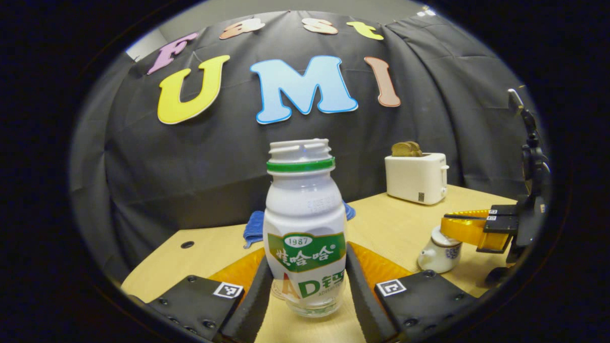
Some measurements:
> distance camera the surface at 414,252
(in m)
0.226
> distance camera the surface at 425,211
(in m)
0.369
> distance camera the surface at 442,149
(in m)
0.609
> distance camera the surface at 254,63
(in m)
0.481
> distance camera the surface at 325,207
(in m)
0.087
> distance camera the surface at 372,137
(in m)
0.569
